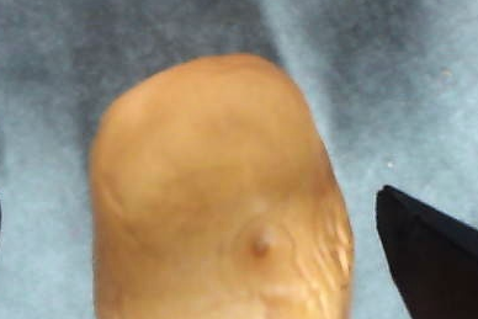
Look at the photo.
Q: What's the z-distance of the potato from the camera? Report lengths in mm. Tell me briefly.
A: 100 mm.
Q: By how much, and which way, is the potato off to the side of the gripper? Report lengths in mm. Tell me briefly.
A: That's 6 mm to the right.
